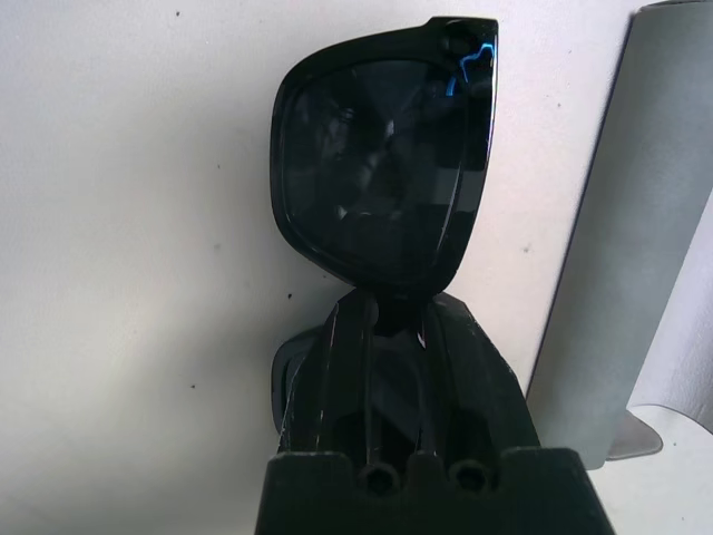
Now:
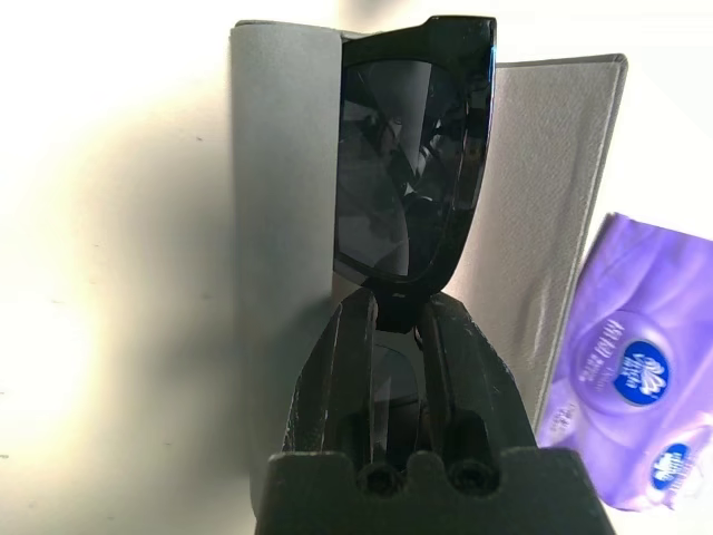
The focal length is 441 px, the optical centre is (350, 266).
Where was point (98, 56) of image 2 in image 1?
[514, 24]
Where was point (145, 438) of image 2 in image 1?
hidden
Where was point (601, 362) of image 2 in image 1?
out of view
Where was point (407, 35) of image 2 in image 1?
on the gripper
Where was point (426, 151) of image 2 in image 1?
moved
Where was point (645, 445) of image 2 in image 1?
out of view
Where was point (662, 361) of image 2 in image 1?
out of view
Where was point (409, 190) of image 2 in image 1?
moved
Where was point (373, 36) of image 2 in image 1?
moved
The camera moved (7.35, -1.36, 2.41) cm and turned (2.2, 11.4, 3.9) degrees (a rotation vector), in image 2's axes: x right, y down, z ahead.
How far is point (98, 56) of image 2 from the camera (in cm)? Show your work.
Match in image 1: (514, 24)
Lens distortion: small
With the camera's turn undone = (514, 24) rotated by (-2.2, -11.4, -3.9) degrees = (403, 49)
Shift in x = 403 - 98 = 305 px
Pixels from centre = 403 - 350 = 53 px
Depth = (focal length × move right - pixels from centre × move ahead) / shift = (441 × 7.35 - 53 × 2.41) / 305 = (3241.35 - 127.73) / 305 = 3113.62 / 305 = 10.2 cm
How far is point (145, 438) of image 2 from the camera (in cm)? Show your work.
Match in image 1: hidden, so can't triangulate
Depth by eye ≈ 13.9 cm
